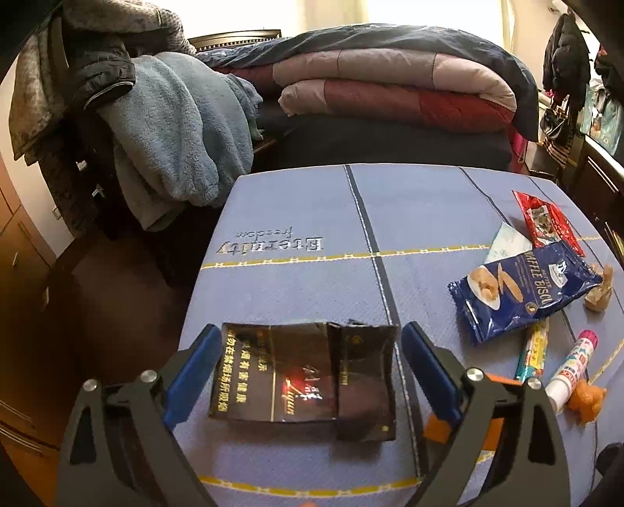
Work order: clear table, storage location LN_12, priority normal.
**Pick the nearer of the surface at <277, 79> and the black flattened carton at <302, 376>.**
The black flattened carton at <302, 376>

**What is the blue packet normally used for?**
It is used to hold and protect a food snack.

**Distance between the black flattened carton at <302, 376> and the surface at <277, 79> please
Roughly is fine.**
Approximately 68cm

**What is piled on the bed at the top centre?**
Bedding

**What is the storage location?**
LN_12

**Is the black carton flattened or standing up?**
The black carton is flattened and lying on the table.

